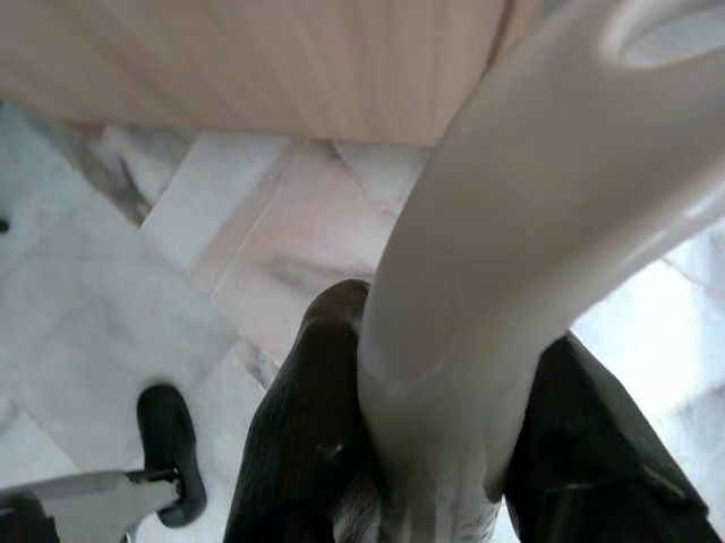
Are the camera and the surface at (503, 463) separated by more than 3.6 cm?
yes

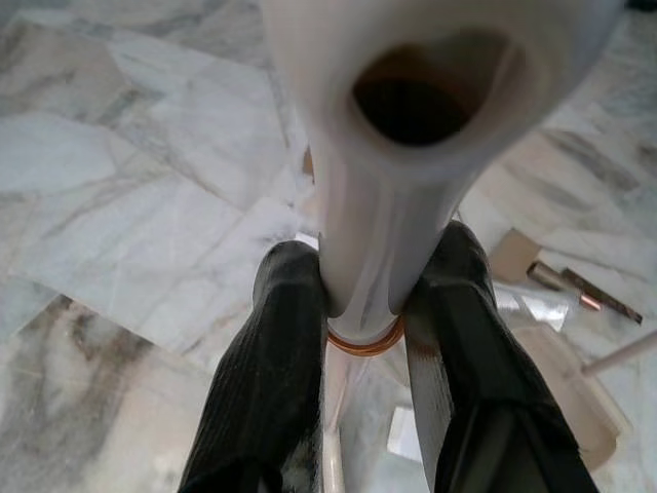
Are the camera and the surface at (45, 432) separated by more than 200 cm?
no

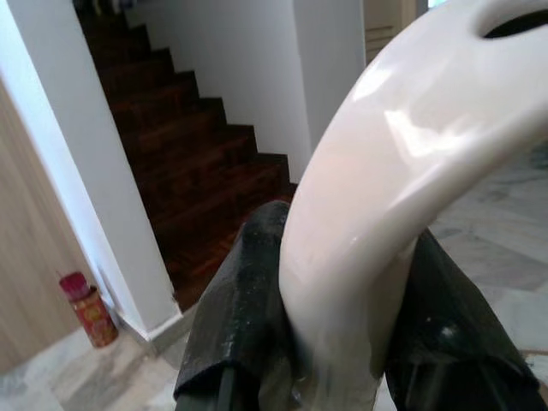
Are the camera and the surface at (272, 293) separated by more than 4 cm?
yes

